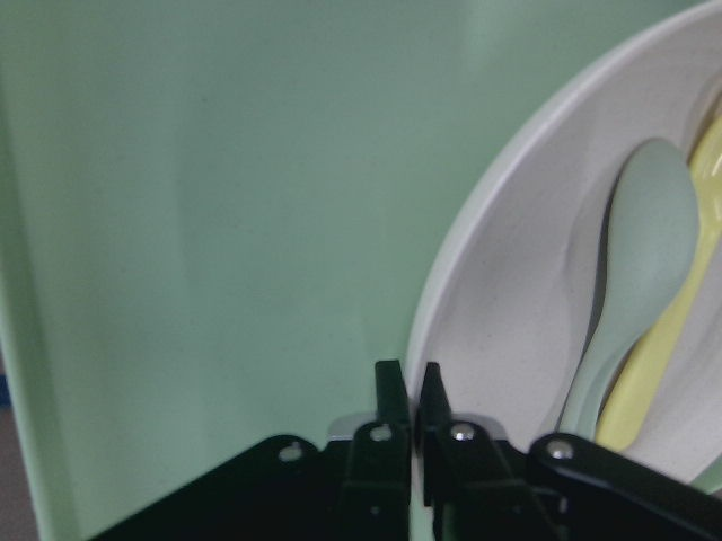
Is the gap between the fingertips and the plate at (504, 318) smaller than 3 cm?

No.

